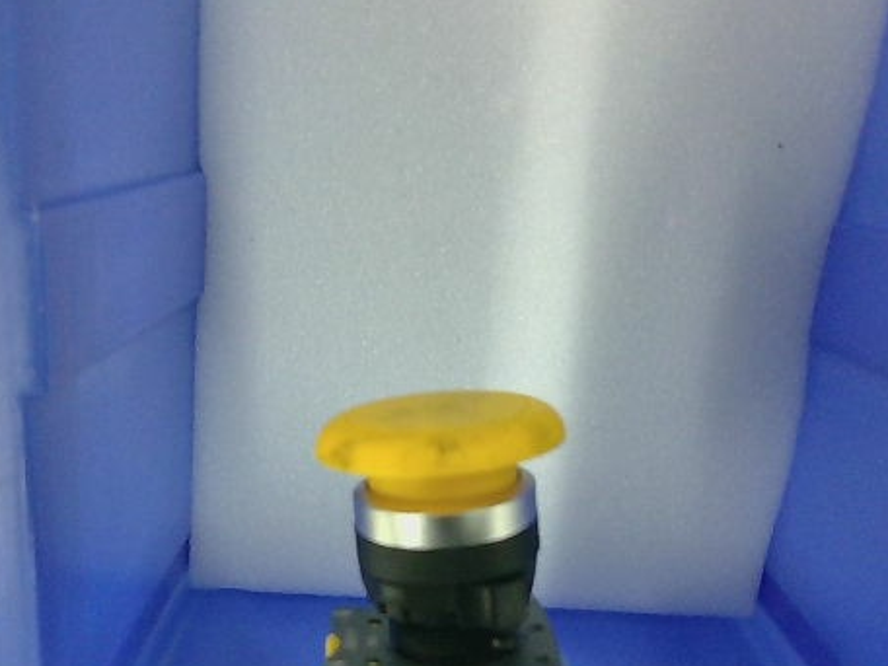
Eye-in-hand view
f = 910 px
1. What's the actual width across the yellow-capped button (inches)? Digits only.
1.5
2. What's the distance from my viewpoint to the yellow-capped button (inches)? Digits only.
5.5
